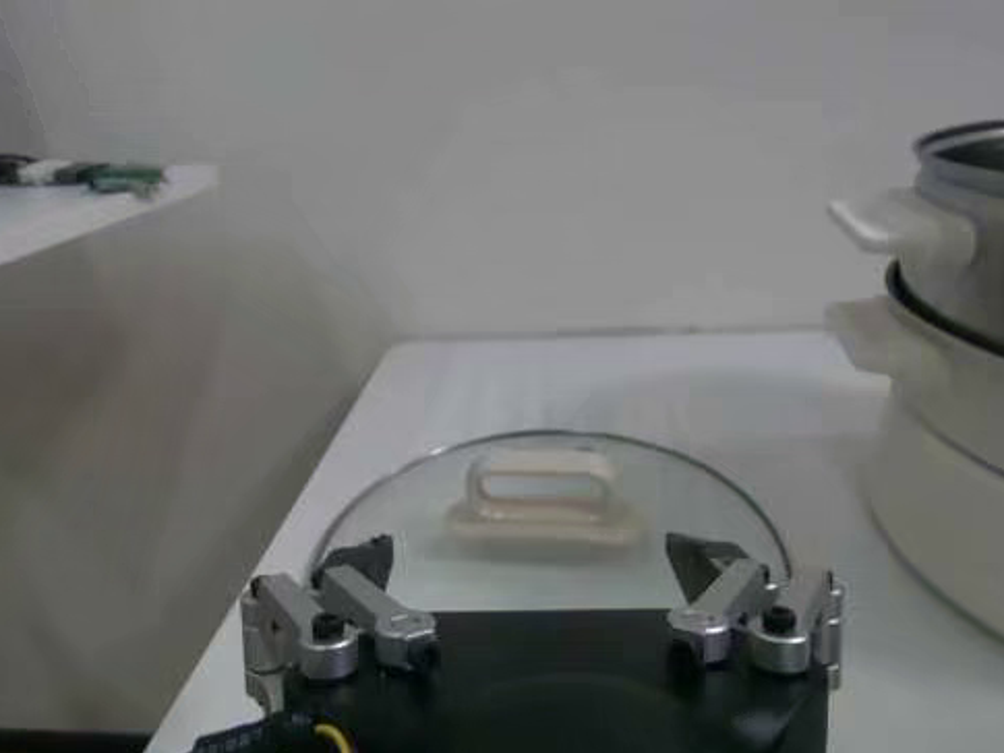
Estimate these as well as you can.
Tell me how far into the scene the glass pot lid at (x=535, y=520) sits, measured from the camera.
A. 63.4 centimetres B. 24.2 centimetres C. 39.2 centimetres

C.

